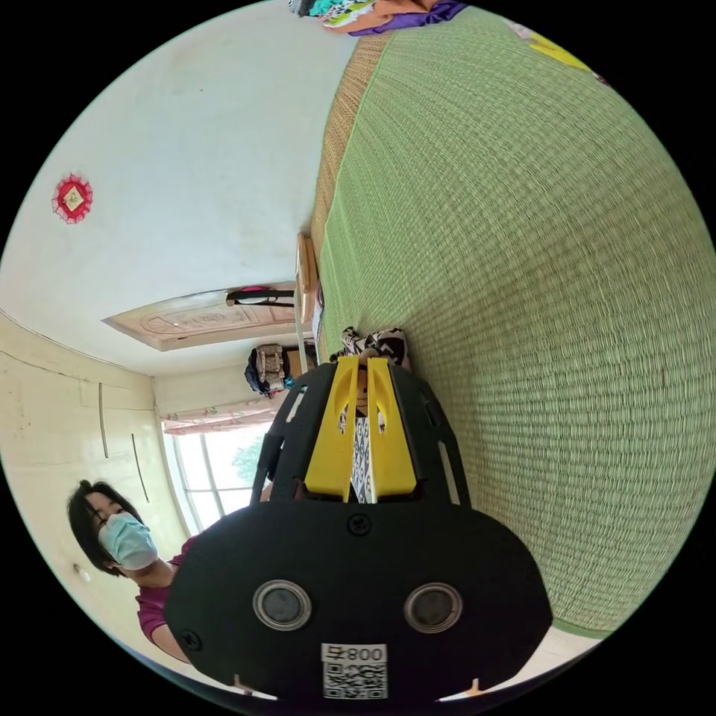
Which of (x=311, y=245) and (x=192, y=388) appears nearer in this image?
(x=311, y=245)

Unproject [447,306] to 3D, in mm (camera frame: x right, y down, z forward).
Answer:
(76, -51, 172)

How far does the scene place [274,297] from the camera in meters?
1.319

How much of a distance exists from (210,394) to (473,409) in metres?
3.525

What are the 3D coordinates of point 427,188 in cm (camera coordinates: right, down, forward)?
(6.6, -17.6, 16.0)

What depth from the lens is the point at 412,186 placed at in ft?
0.585

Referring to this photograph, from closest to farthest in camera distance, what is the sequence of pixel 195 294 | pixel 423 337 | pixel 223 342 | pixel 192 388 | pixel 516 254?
1. pixel 516 254
2. pixel 423 337
3. pixel 195 294
4. pixel 223 342
5. pixel 192 388

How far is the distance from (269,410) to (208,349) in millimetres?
1243

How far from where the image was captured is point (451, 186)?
0.132 meters

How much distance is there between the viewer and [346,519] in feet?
0.149

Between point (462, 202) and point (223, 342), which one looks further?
point (223, 342)

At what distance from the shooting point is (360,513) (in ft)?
0.154

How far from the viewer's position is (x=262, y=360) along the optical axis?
2280 millimetres

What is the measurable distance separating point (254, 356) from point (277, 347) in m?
0.285

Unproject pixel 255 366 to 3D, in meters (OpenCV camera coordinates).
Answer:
(-1.251, 0.024, 2.277)

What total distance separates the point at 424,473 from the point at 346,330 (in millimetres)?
378

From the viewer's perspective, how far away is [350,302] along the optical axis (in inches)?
17.71

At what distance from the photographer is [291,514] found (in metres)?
0.045

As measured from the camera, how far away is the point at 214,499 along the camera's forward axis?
8.627 ft

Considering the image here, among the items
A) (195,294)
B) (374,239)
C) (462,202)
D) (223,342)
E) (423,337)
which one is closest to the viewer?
(462,202)

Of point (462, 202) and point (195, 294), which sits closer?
point (462, 202)

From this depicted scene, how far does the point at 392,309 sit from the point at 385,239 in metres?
0.102

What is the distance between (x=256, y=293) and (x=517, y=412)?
148.5 cm
